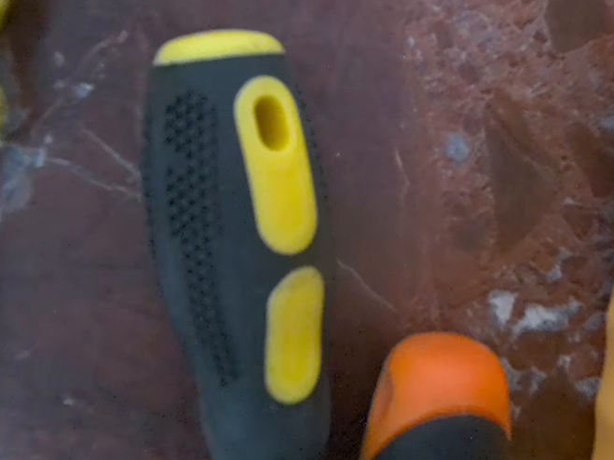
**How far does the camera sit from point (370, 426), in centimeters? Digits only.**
10.2

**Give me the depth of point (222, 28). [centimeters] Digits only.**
10.7

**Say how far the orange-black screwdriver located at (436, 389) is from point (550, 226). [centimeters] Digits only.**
4.1

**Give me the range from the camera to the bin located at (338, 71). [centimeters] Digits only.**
not in the image

